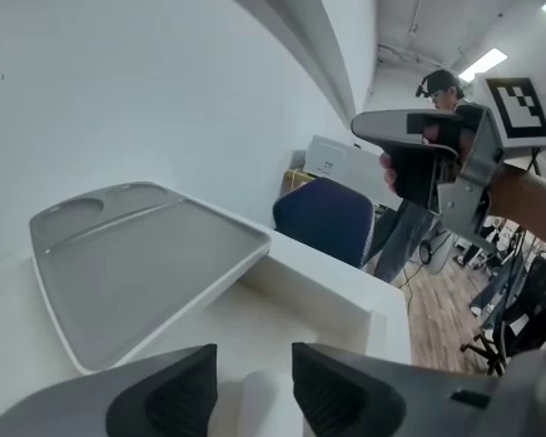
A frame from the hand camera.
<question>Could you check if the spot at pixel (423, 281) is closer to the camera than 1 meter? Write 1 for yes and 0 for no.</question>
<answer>0</answer>
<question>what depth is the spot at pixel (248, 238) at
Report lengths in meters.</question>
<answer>About 0.199 meters.</answer>
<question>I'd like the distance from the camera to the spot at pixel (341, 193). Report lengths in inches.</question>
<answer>The depth is 29.6 inches.</answer>
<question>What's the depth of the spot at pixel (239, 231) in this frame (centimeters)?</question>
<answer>Its depth is about 20.9 centimeters.</answer>
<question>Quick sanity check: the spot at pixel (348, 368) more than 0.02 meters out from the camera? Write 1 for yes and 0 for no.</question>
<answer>1</answer>
